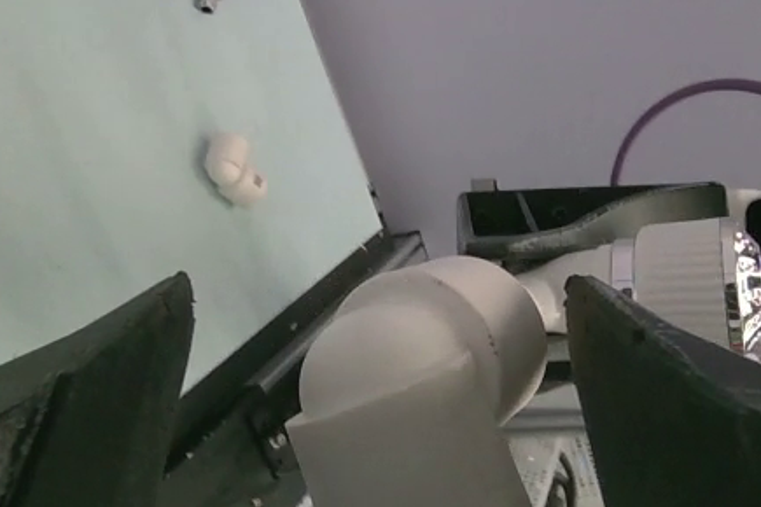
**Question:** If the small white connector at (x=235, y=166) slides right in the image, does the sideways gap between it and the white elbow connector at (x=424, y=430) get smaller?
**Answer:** yes

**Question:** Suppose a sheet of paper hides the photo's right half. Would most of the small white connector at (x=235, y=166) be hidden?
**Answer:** no

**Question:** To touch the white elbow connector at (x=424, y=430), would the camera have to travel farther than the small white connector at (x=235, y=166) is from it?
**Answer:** no

